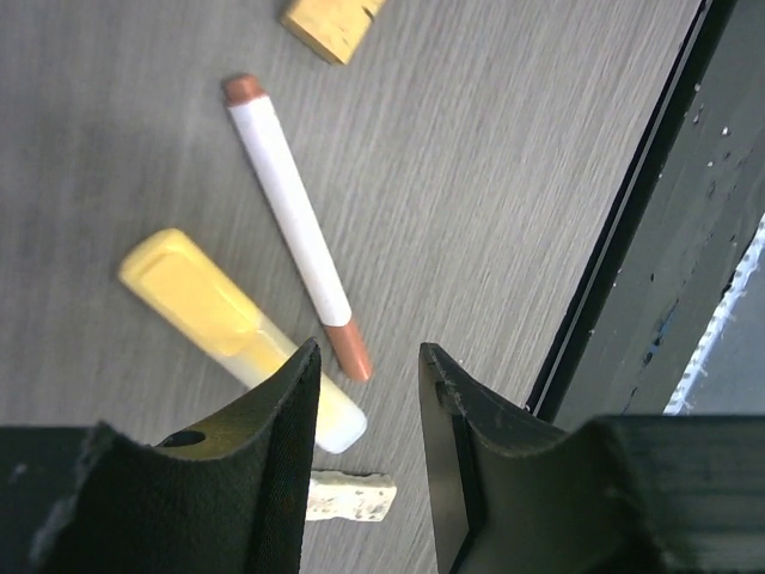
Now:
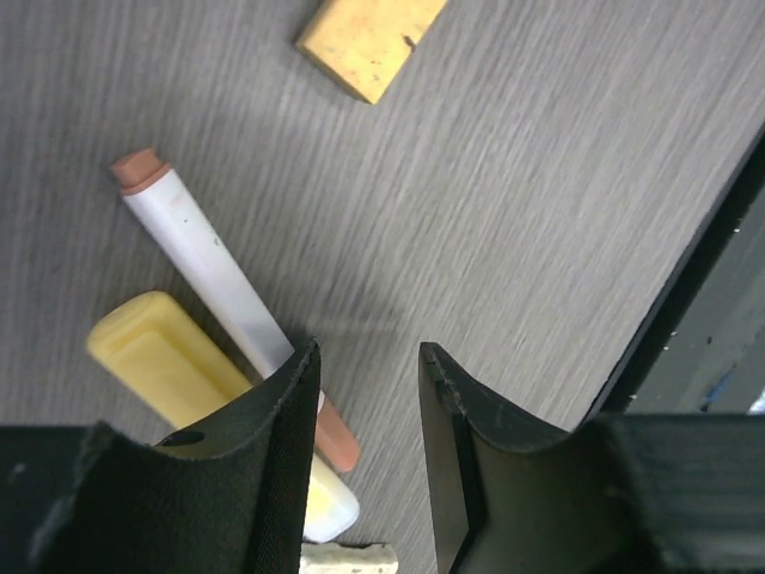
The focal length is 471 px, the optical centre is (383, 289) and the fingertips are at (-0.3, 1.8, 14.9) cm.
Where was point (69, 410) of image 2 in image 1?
[108, 335]
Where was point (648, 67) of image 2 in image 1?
[564, 34]
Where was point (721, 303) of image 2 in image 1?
[657, 242]
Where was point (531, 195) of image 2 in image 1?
[479, 144]
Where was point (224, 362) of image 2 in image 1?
[234, 289]
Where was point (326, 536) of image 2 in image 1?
[338, 446]
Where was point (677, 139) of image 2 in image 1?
[596, 95]
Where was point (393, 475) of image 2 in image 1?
[386, 403]
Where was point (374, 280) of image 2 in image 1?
[357, 216]
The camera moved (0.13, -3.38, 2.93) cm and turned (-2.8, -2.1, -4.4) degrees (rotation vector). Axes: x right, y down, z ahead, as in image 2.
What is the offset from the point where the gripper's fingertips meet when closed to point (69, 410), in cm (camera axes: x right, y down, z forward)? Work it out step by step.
Same point in image 1: (108, 335)
Lens distortion: small
Without the rotation = (108, 335) rotated by (2.8, 2.1, 4.4) degrees = (130, 291)
Shift in y = 291 − 410 = -119 px
Pixels from centre = 291 − 289 = 2 px
Depth = (focal length × move down − pixels from centre × move ahead) / shift = (471 × (-3.38) − 2 × 2.93) / (-119) = (-1591.98 − 5.86) / (-119) = -1597.84 / (-119) = 13.4 cm
Right of the camera ≈ -9.1 cm
Down from the camera ≈ 3.5 cm
From the fingertips = (right, down, depth) − fingertips = (-9.1, 3.5, 13.4) − (-0.3, 1.8, 14.9) = (-8.8, 1.7, -1.5) cm
If I closed now, would that point be between the fingertips? no
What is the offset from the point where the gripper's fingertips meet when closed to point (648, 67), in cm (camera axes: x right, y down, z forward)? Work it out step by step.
Same point in image 1: (564, 34)
Lens distortion: small
Without the rotation = (564, 34) rotated by (2.8, 2.1, 4.4) degrees = (610, 15)
Shift in y = 15 − 67 = -52 px
Pixels from centre = 15 − 289 = -274 px
Depth = (focal length × move down − pixels from centre × move ahead) / shift = (471 × (-3.38) − (-274) × 2.93) / (-52) = (-1591.98 − (-802.82)) / (-52) = -789.16 / (-52) = 15.2 cm
Right of the camera = (x − centre x) × depth / focal length = (648 − 383) × 15.2 / 471 = 8.6 cm
Down from the camera = (y − centre y) × depth / focal length = (67 − 289) × 15.2 / 471 = -7.2 cm
From the fingertips = (right, down, depth) − fingertips = (8.6, -7.2, 15.2) − (-0.3, 1.8, 14.9) = (8.9, -9.0, 0.3) cm
If I closed now, would that point be between the fingertips? no
